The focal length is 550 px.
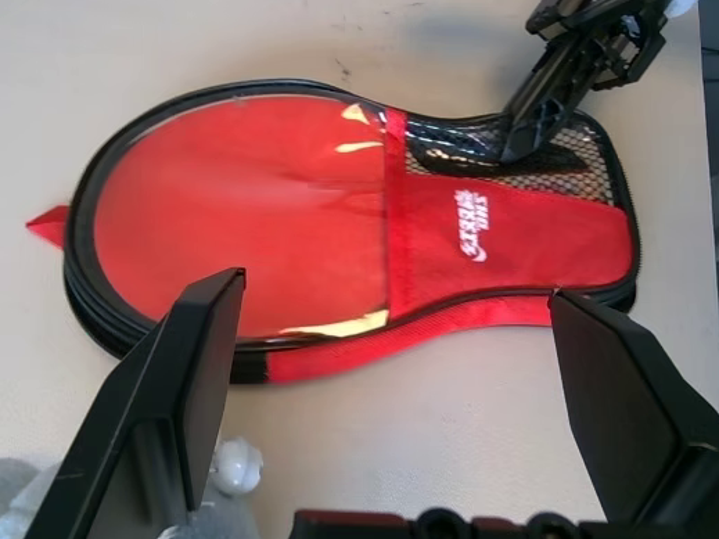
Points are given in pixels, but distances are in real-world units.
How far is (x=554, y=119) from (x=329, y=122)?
12.7cm

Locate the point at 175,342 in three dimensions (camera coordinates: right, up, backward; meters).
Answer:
(-0.031, -0.012, -0.091)

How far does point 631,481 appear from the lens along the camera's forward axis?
0.295 ft

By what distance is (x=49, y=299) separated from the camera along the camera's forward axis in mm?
264

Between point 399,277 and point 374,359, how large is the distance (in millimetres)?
42

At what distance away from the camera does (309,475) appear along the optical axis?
0.232 metres

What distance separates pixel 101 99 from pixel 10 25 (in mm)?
107

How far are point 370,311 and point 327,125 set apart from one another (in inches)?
4.57

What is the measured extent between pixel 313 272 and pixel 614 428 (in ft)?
0.639

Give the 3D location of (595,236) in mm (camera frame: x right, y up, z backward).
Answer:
(125, 18, -292)

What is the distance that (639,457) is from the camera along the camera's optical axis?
88mm

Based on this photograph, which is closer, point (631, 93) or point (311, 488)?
point (311, 488)

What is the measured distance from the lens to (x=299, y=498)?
22.8cm

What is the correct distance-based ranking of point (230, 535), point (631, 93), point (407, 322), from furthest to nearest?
1. point (631, 93)
2. point (407, 322)
3. point (230, 535)

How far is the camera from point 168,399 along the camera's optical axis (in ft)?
0.261

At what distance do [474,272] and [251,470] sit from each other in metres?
0.145

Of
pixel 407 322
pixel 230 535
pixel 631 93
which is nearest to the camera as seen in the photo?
pixel 230 535

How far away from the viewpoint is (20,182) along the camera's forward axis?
11.84 inches

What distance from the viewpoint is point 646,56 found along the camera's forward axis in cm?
29.5

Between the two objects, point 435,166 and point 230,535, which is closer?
point 230,535

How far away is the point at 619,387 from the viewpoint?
0.316 ft

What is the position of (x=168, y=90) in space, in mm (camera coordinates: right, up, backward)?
(-122, 114, -345)

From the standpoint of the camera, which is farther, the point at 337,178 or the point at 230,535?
the point at 337,178
